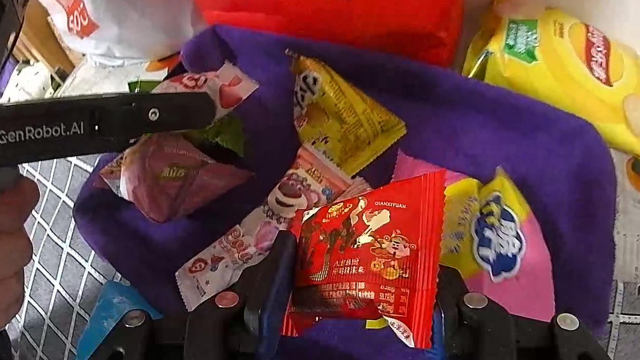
A gripper closing on the yellow chip bag at 337,118 needs an opening of about 2 in.
Measured along its longest side, the yellow chip bag at 337,118 is about 3 in.
Measured in 3D, the distance from the purple cloth at 472,127 to the red snack packet at 369,250 is 6 in.
The red snack packet at 369,250 is at a depth of 4 in.
